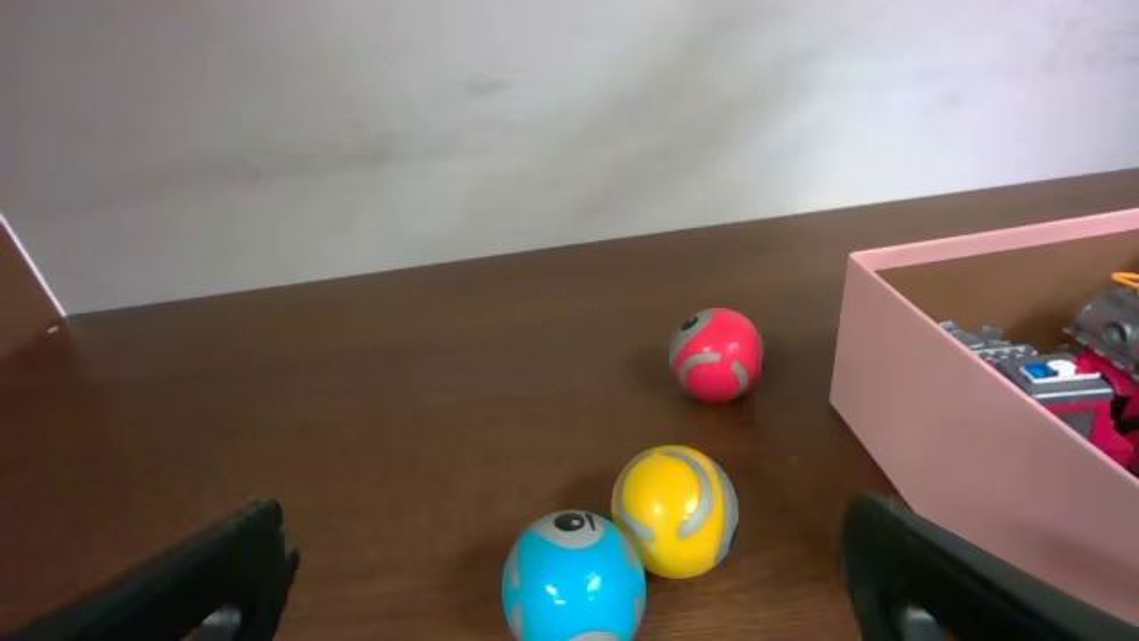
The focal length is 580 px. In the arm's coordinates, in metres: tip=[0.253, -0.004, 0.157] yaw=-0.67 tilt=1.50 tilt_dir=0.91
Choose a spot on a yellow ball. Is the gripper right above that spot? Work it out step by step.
Yellow ball: at (673, 492)
Where the gripper would land: below the picture
Gap right in the picture ≈ 0.030 m
Gap up in the picture ≈ 0.114 m
Picture right, in the arm's axes = (cos(yaw), sin(yaw)) = (cos(-0.67), sin(-0.67)) = (0.784, -0.621)
Picture up, in the arm's axes = (-sin(yaw), cos(yaw)) = (0.621, 0.784)
Move = gap right × picture right + gap up × picture up = 0.030 × (0.784, -0.621) + 0.114 × (0.621, 0.784) = (0.094, 0.071) m
New position = tip + move = (0.253, -0.004) + (0.094, 0.071) = (0.347, 0.067) m
Distance to move = √(0.094² + 0.071²) = 0.118 m
Lined up (within 0.02 m)? 0.118 ≥ 0.02, so no
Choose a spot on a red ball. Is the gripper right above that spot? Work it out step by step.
Red ball: at (718, 344)
Where the gripper would land: below the picture
Gap right in the picture ≈ 0.072 m
Gap up in the picture ≈ 0.231 m
Picture right, in the arm's axes = (cos(yaw), sin(yaw)) = (cos(-0.67), sin(-0.67)) = (0.784, -0.621)
Picture up, in the arm's axes = (-sin(yaw), cos(yaw)) = (0.621, 0.784)
Move = gap right × picture right + gap up × picture up = 0.072 × (0.784, -0.621) + 0.231 × (0.621, 0.784) = (0.200, 0.136) m
New position = tip + move = (0.253, -0.004) + (0.200, 0.136) = (0.453, 0.132) m
Distance to move = √(0.200² + 0.136²) = 0.242 m
Lined up (within 0.02 m)? 0.242 ≥ 0.02, so no
